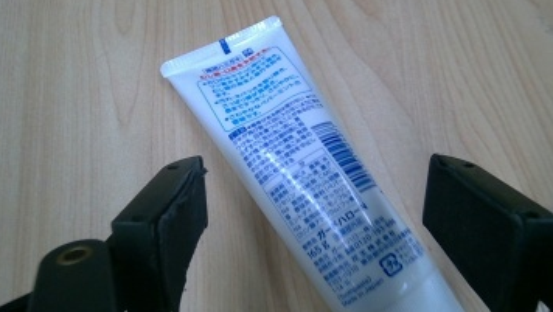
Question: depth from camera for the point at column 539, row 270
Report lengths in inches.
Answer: 2.6

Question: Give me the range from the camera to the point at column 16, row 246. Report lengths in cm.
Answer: 13.6

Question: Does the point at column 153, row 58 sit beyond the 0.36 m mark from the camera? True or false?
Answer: False

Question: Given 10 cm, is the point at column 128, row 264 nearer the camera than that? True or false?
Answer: True

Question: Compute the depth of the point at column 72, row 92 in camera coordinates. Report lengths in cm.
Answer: 15.5

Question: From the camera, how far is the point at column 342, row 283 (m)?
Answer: 0.113

